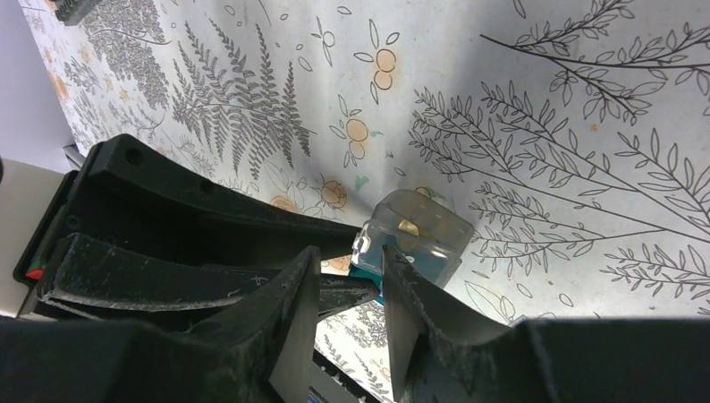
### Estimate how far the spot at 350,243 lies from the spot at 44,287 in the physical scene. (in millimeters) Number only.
117

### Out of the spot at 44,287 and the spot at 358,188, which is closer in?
spot at 44,287

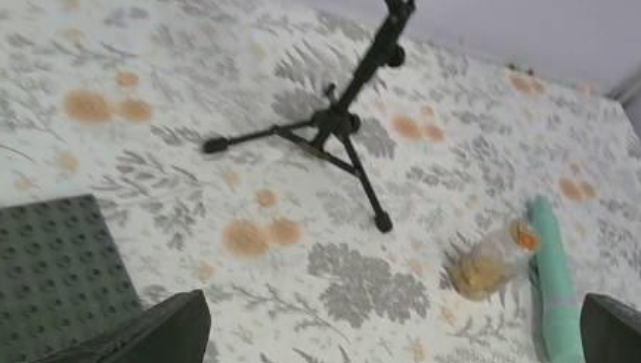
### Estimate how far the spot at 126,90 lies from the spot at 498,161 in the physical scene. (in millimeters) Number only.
457

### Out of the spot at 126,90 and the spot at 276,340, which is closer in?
spot at 276,340

